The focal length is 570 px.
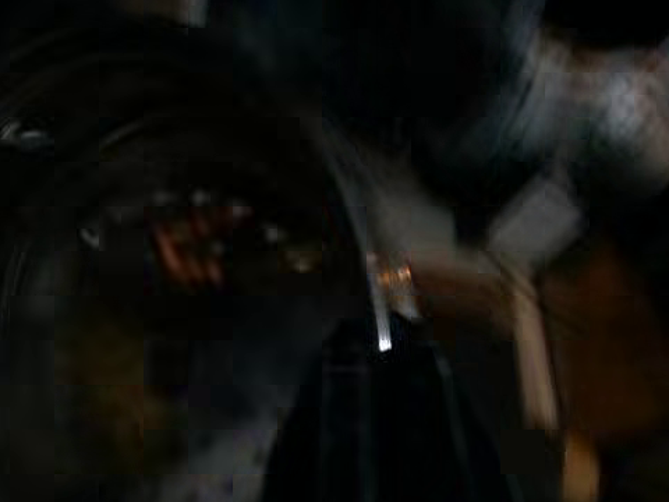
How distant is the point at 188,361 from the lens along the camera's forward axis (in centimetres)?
17.9

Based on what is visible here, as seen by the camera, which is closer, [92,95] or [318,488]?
[318,488]

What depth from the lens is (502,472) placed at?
0.236ft

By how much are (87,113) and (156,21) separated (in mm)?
46

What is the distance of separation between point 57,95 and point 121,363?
0.09m

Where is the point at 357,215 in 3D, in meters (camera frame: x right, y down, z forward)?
(0.004, -0.007, 0.107)

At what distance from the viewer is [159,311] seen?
0.18 metres

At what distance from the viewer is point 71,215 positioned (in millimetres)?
189

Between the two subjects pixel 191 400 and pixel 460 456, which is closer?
pixel 460 456

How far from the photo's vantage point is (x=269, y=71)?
123 mm

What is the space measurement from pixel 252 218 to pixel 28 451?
0.11 metres

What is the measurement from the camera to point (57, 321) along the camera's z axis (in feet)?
0.64

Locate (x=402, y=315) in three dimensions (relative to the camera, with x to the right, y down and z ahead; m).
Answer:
(0.012, 0.011, 0.099)

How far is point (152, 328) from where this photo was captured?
0.18 m

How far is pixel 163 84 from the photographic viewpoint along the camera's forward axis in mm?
152

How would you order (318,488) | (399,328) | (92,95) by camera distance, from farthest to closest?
1. (92,95)
2. (399,328)
3. (318,488)

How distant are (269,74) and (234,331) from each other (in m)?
0.08

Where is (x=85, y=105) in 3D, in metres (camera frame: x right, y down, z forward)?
(-0.071, -0.042, 0.163)

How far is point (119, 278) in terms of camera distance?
19.0 cm

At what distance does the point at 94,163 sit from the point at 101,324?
54 mm

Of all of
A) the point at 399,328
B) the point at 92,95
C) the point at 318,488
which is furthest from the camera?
the point at 92,95

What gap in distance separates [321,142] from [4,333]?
148 mm
